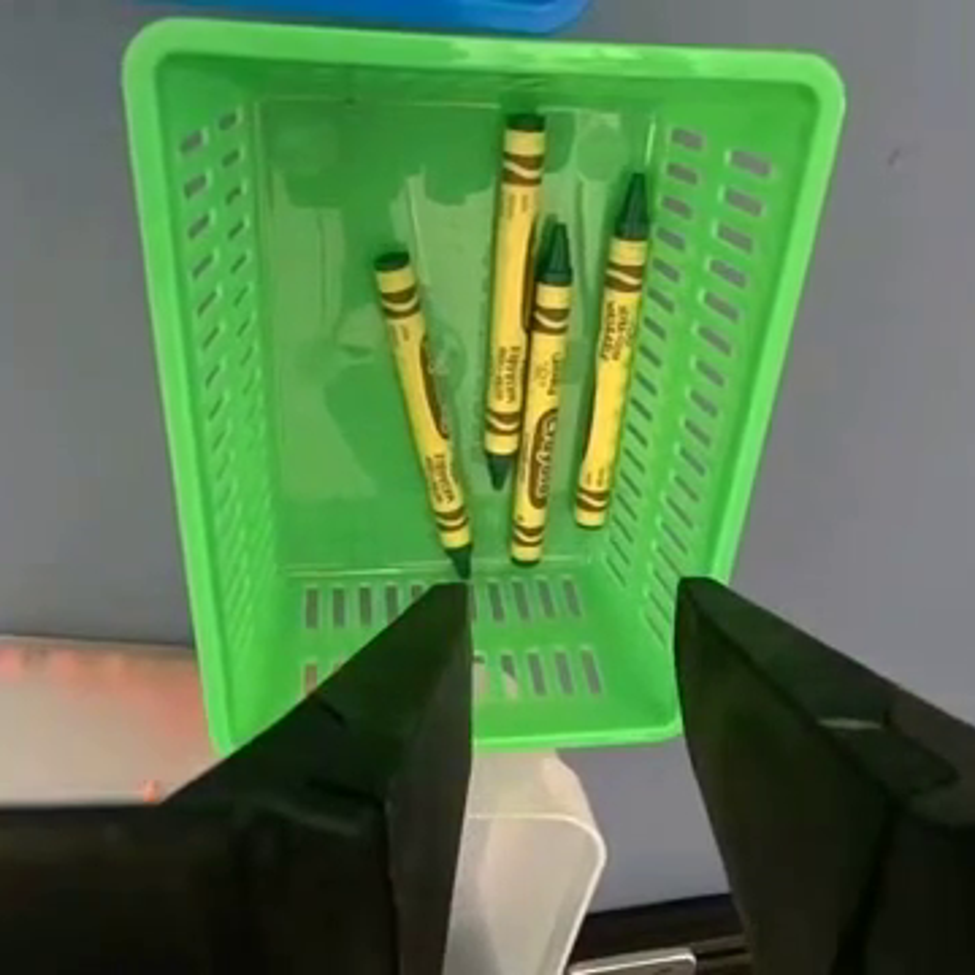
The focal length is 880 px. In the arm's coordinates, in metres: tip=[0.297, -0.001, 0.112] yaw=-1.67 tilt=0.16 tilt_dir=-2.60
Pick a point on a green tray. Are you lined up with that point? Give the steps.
Green tray: pixel (478, 380)
Spot straight below the gripper: (482, 339)
Offset right in the picture ≈ -0.001 m
Offset up in the picture ≈ -0.012 m
Picture right, in the arm's axes = (cos(yaw), sin(yaw)) = (cos(-1.67), sin(-1.67)) = (-0.099, -0.995)
Picture up, in the arm's axes = (-sin(yaw), cos(yaw)) = (0.995, -0.099)
Move = offset right * picture right + offset up * picture up = -0.001 * (-0.099, -0.995) + (-0.012) * (0.995, -0.099) = (-0.012, 0.002) m
Target = tip + move = (0.297, -0.001) + (-0.012, 0.002) = (0.285, 0.001) m
Distance to move = sqrt((-0.012)^2 + 0.002^2) = 0.012 m
Lined up (within 0.02 m)? 0.012 < 0.02, so yes
